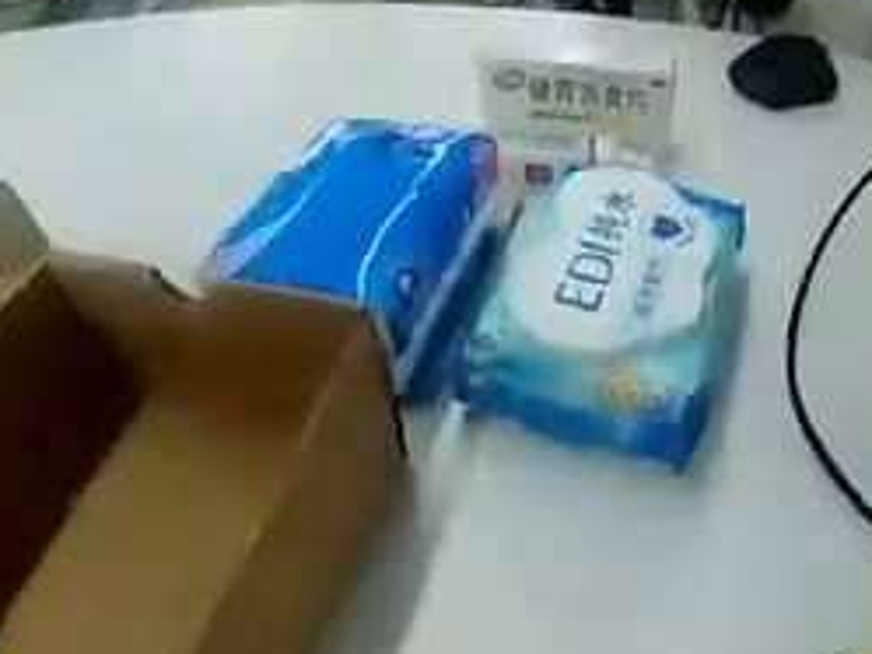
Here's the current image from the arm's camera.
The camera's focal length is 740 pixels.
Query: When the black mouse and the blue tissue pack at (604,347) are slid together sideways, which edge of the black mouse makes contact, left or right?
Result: left
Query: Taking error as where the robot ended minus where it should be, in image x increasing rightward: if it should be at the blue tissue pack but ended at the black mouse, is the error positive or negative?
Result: positive
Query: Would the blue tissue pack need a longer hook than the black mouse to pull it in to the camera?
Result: no
